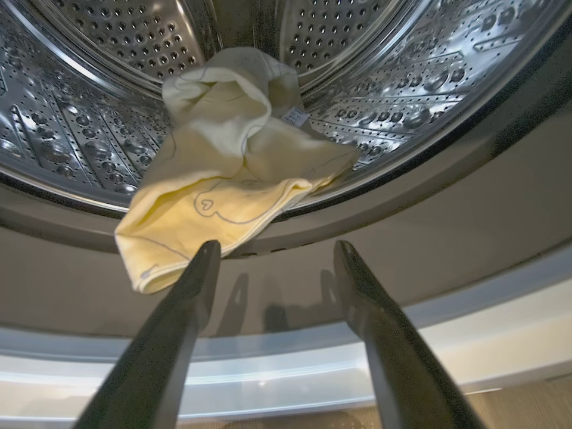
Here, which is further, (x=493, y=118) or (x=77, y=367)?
(x=77, y=367)

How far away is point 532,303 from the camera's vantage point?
13.0cm

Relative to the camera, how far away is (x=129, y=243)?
12.5 cm

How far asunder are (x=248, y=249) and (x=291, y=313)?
0.039m

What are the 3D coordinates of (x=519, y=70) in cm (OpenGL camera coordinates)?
(8.6, 5.3, -10.5)

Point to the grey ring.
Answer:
(435, 202)

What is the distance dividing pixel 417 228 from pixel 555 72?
0.227 feet

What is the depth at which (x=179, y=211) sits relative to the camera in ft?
0.444

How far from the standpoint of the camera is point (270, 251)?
145mm

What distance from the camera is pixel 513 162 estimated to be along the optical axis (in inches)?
3.89

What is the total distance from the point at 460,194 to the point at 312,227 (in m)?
0.063

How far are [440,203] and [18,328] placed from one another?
0.578 feet

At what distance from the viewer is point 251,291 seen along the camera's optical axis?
0.450 feet

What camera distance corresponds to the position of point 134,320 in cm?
13.0

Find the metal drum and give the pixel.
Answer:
(48, 119)

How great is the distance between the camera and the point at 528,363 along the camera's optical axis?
155 millimetres

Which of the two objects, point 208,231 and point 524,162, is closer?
point 524,162

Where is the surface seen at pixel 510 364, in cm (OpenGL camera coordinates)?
(12.2, -8.2, -15.8)
